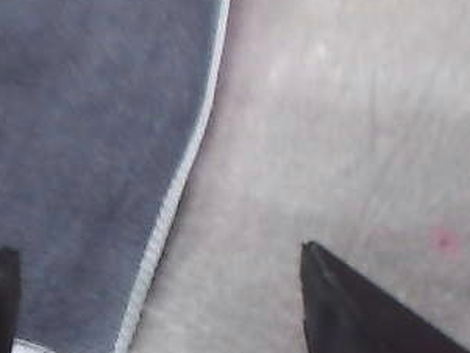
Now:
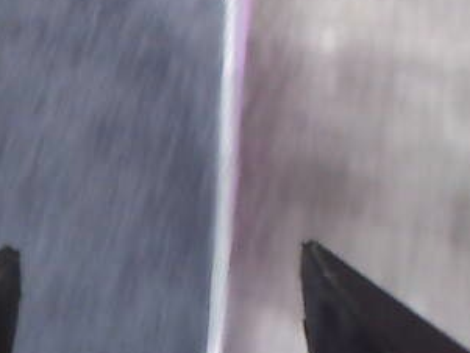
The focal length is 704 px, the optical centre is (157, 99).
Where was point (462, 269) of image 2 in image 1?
[344, 30]
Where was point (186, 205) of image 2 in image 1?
[190, 19]
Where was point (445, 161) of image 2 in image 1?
out of view
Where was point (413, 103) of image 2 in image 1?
out of view
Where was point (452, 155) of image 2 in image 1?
out of view
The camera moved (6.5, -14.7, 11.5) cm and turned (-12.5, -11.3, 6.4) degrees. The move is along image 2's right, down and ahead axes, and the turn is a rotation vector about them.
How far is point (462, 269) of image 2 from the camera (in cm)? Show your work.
In image 1: (344, 30)
Lens distortion: small
Corrected for the turn = (344, 30) rotated by (12.5, 11.3, -6.4) degrees = (498, -176)
Shift in y = -176 - 269 = -445 px
Pixels from centre = -176 - 99 = -275 px
Depth = (focal length · move down - pixels from centre · move ahead) / shift = (704 · (-14.7) - (-275) · 11.5) / (-445) = (-10348.8 - (-3162.5)) / (-445) = -7186.3 / (-445) = 16.1 cm
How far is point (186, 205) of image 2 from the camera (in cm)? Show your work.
In image 1: (190, 19)
Lens distortion: small
Corrected for the turn = (190, 19) rotated by (12.5, 11.3, -6.4) degrees = (319, -160)
Shift in y = -160 - 205 = -365 px
Pixels from centre = -160 - 99 = -259 px
Depth = (focal length · move down - pixels from centre · move ahead) / shift = (704 · (-14.7) - (-259) · 11.5) / (-365) = (-10348.8 - (-2978.5)) / (-365) = -7370.3 / (-365) = 20.2 cm
